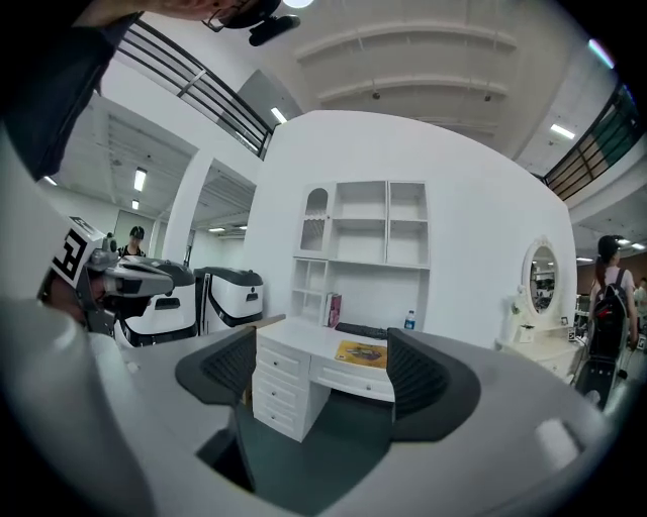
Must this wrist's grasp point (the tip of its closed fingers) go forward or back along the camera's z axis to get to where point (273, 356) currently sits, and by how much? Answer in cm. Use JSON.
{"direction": "forward", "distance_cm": 64.1}

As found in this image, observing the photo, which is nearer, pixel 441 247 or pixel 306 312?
pixel 441 247

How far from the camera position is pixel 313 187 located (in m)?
1.216

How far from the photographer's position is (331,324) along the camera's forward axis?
1.088 m

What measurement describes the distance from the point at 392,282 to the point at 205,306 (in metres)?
1.639

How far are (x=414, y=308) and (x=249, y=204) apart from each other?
3.343m

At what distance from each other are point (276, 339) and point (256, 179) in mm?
2196

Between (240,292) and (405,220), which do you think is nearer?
(405,220)

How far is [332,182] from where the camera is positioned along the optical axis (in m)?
1.160

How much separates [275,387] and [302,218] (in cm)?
119.4

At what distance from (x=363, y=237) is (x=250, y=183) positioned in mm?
1854

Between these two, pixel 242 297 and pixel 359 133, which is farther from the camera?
pixel 359 133

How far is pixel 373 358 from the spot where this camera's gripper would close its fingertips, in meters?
0.770

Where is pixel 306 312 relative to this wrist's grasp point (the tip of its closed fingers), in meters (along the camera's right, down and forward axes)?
(-0.148, 0.460, 1.239)

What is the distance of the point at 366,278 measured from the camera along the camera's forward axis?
1.253 metres

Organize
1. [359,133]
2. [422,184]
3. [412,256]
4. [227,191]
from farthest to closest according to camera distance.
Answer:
[227,191], [359,133], [412,256], [422,184]

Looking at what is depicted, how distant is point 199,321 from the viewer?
1126 mm

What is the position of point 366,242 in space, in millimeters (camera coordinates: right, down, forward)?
(360, -116, 1257)

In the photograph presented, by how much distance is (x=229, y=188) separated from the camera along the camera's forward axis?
231.2 centimetres

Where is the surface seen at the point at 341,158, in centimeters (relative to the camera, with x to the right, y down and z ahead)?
(19.0, -107.7, 149.2)

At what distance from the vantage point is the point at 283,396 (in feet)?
2.272

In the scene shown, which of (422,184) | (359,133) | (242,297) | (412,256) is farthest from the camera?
(359,133)

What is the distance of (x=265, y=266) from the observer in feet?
5.660

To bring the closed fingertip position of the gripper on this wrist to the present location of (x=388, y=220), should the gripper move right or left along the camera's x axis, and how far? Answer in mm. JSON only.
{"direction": "right", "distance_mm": 453}

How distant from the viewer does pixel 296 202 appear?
5.407 feet

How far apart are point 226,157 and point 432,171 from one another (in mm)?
2339

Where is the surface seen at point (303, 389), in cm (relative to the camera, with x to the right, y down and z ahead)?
(-10.6, 71.0, 66.1)
